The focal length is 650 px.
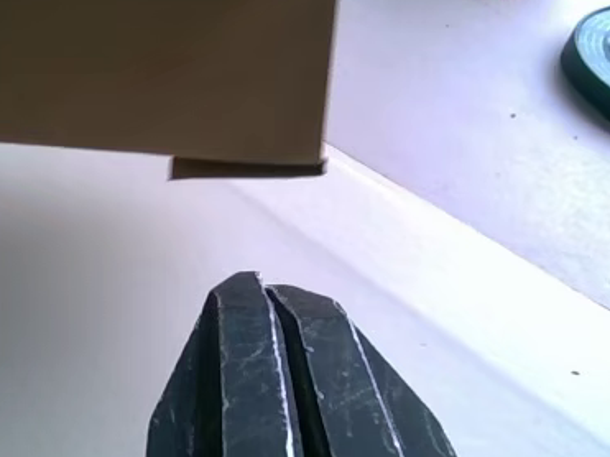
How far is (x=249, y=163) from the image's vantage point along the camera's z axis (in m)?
0.187

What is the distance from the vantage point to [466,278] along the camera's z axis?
26.9 cm

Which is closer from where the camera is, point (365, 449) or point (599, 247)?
point (365, 449)

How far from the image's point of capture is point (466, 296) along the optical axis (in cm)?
26.3

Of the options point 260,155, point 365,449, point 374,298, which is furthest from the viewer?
point 374,298

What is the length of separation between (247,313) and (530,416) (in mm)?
183

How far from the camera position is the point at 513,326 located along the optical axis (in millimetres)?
258

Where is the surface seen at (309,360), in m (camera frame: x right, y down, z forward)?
(0.000, 0.014, 0.071)

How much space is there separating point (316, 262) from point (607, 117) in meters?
0.194

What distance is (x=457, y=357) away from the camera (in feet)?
0.797

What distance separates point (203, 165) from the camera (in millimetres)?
189

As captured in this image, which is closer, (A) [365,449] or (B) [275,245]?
(A) [365,449]

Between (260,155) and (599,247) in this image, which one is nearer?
(260,155)

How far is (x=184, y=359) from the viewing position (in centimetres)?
7.5

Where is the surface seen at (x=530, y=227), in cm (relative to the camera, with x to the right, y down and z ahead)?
(9.6, 0.0, 29.4)

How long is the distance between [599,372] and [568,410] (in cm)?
2.4

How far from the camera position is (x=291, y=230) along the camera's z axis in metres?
0.270

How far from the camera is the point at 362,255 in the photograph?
268 millimetres

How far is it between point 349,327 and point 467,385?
17.0 cm

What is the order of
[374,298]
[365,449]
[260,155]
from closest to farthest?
[365,449] < [260,155] < [374,298]

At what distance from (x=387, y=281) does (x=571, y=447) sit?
0.083 m

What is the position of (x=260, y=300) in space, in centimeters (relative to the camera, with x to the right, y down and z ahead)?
(-0.6, 0.9, 8.1)

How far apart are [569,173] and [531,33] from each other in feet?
0.396
